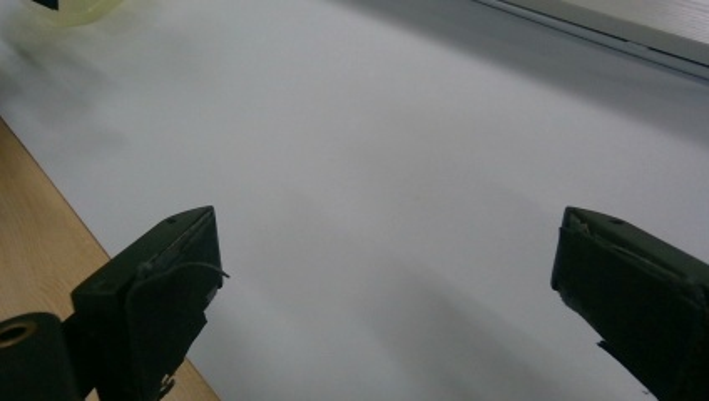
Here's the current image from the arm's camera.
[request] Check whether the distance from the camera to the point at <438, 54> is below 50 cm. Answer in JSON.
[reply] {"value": true}
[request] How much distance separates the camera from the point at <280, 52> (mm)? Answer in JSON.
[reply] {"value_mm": 230}
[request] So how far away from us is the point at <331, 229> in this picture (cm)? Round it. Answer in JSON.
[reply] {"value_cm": 16}
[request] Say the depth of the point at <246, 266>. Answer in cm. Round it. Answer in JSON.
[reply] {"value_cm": 16}
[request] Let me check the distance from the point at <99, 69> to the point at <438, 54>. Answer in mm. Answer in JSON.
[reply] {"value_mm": 224}
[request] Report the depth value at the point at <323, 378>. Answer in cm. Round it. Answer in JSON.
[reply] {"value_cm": 13}
